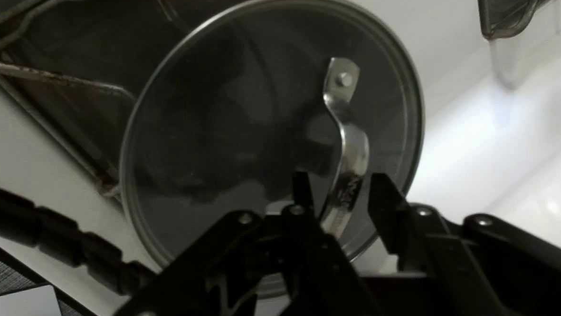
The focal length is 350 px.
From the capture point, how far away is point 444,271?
3.46 inches

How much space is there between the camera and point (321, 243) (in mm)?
99

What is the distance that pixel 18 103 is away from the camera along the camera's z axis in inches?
8.84

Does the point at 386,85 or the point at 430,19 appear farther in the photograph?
the point at 430,19

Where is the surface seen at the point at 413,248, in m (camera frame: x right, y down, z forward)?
(0.043, 0.029, 0.114)

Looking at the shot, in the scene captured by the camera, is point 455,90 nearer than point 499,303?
No

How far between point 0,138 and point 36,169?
0.03 metres

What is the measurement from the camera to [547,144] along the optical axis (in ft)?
1.23

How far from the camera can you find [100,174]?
0.865ft

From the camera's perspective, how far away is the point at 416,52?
0.35m

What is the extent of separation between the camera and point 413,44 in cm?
34.2

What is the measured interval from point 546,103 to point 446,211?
17.8 centimetres

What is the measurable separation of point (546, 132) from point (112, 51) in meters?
0.43

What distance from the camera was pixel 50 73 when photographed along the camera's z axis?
0.20m

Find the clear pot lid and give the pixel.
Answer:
(237, 105)

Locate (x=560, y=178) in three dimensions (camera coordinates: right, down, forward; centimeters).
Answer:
(22.1, 1.6, 27.7)

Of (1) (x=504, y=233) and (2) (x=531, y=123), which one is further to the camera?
(2) (x=531, y=123)
